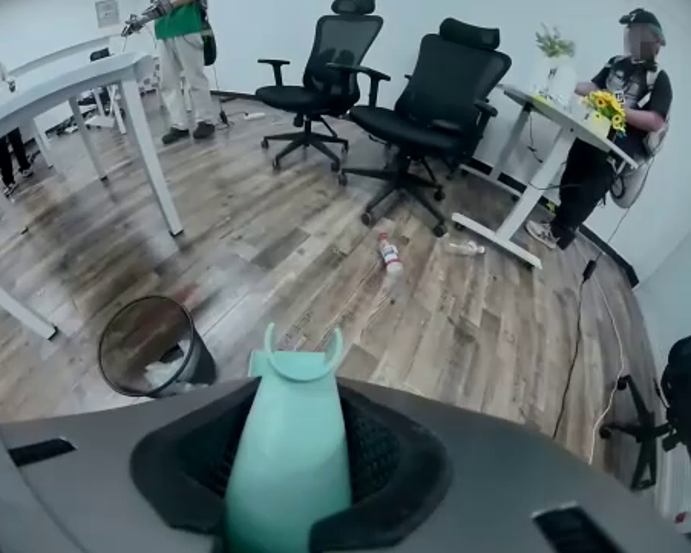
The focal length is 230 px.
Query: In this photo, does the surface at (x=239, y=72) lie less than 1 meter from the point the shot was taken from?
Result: Nope
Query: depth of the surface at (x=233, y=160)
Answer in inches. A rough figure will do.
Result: Approx. 53 inches
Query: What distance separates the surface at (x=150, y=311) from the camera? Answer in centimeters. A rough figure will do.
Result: Approx. 45 centimeters
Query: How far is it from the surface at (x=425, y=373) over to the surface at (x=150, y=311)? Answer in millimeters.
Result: Approx. 822 millimeters
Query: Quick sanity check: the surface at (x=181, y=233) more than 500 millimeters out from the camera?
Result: Yep
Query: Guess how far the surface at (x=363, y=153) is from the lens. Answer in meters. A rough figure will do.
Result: Approx. 1.67 meters
